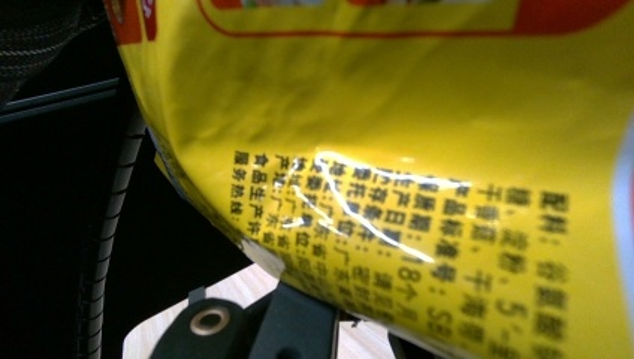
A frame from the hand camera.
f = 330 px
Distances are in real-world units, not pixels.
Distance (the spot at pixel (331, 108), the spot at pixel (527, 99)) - 1.3 inches
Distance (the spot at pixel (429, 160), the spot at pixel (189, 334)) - 2.1 inches
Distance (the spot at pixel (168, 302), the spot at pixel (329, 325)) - 16.8 inches
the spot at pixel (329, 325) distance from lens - 2.4 inches
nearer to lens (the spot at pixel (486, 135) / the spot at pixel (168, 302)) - the spot at pixel (486, 135)
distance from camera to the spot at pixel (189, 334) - 2.4 inches
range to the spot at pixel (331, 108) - 2.4 inches
